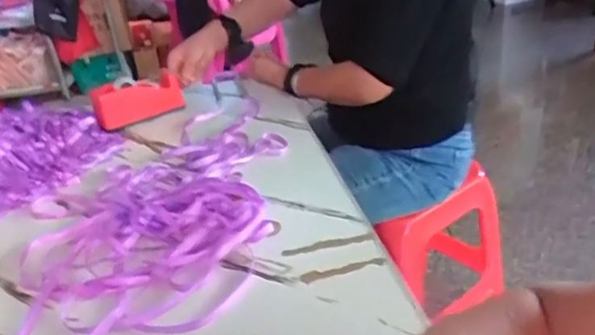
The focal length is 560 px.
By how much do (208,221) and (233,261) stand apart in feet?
0.216

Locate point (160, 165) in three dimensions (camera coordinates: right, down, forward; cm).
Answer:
(-20.7, -0.3, 84.4)

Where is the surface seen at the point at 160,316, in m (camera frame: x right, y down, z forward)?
(-0.134, 0.146, 0.550)

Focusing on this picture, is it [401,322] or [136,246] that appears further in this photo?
[136,246]

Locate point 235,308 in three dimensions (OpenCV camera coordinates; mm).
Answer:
(-61, 140, 556)

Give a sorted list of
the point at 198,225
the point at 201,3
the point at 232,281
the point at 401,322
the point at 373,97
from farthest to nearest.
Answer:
the point at 201,3
the point at 373,97
the point at 198,225
the point at 232,281
the point at 401,322

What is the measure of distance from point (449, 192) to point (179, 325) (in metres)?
0.687

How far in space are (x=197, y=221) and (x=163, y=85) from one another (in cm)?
45.3

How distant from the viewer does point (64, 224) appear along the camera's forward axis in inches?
27.66

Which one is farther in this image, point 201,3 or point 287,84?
point 201,3

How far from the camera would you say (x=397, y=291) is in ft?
1.805

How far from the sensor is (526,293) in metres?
0.357

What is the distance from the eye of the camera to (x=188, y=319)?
54.9cm

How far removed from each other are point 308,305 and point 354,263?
0.249 ft

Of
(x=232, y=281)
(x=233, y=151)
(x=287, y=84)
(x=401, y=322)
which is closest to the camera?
(x=401, y=322)

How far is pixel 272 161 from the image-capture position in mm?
818

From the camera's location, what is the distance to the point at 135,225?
0.676 metres

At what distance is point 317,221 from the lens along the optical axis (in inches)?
26.31

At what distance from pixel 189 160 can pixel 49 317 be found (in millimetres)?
338

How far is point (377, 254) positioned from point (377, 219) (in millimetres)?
521

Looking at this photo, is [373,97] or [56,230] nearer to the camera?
[56,230]

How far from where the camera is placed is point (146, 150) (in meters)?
0.903

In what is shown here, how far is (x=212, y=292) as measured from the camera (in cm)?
58.2
